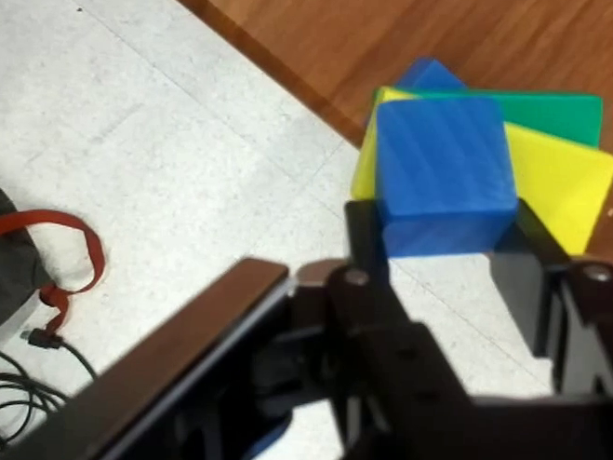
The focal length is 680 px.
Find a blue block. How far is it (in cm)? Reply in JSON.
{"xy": [443, 176], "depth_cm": 16.0}
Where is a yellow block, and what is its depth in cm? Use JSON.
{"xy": [563, 169], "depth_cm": 16.7}
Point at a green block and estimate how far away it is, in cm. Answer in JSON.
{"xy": [563, 115], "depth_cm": 17.3}
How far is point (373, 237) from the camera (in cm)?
14.4
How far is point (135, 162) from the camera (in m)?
0.941
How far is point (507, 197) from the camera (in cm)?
15.6
